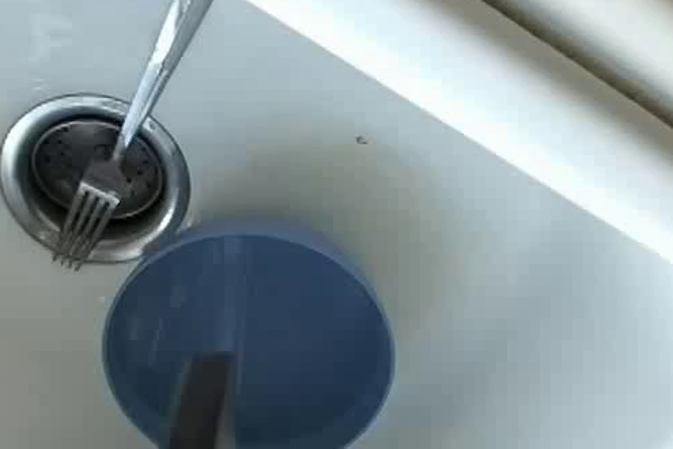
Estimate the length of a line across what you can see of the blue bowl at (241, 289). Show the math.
Real span ≈ 17.6 cm
Edge pixels: (104, 348), (392, 348)
Span in the image = 392 - 104 = 288 px
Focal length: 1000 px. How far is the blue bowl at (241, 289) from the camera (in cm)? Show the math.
Depth = focal length · real span / span in the image = 1000 · 17.6 / 288 = 61.1 cm
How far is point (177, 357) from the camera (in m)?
0.641
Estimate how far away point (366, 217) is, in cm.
63.5
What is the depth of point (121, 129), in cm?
60.7
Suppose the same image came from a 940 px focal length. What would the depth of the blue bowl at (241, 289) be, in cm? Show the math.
Depth = focal length · real span / span in the image = 940 · 17.6 / 288 = 57.4 cm
